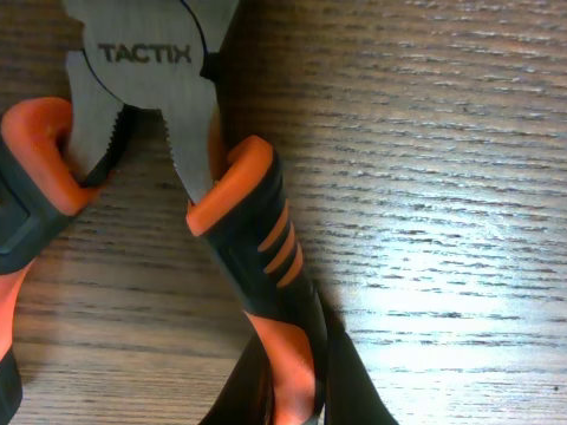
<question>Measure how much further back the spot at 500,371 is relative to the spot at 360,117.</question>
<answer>32 millimetres.</answer>
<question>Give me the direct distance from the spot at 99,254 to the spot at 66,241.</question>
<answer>7 millimetres.</answer>
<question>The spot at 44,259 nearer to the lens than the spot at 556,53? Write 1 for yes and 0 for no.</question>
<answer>0</answer>
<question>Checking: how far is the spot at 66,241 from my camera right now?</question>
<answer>84 millimetres.</answer>
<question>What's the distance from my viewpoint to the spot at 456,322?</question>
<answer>94 millimetres.</answer>
